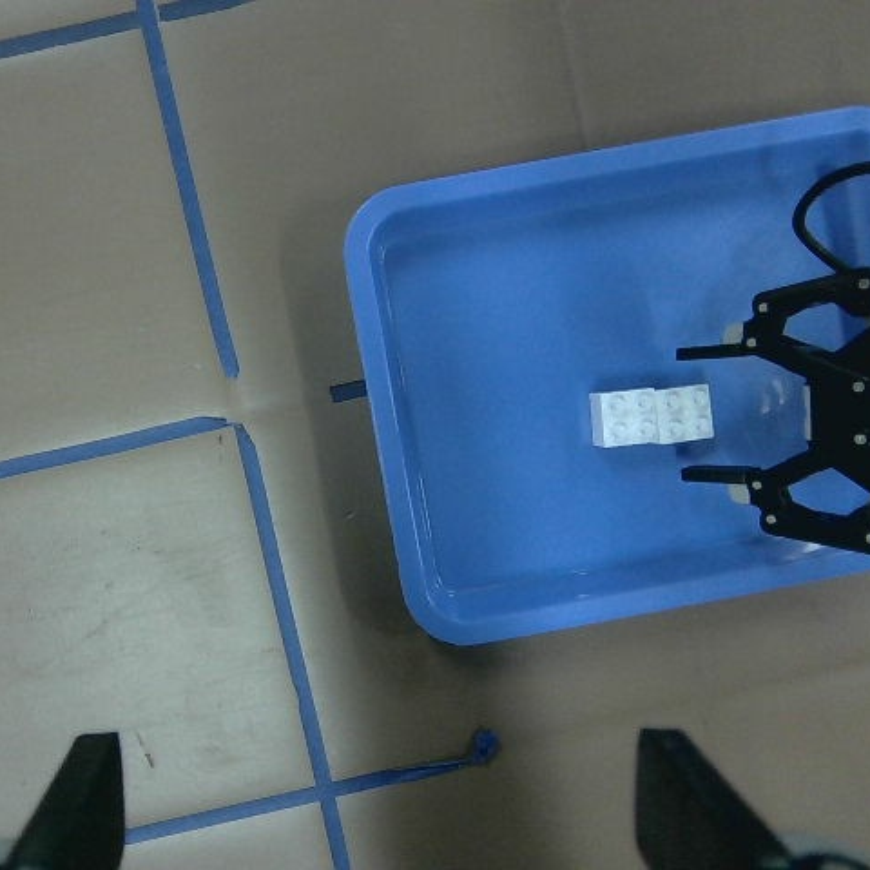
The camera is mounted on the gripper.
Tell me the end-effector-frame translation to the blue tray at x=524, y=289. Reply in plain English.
To land the fingertips on the blue tray, translate the gripper 10.8 cm right, 10.7 cm up and 35.9 cm forward.
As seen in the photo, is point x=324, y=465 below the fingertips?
No.
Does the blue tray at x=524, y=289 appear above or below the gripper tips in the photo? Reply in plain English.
In the photo, the blue tray at x=524, y=289 is above the gripper tips.
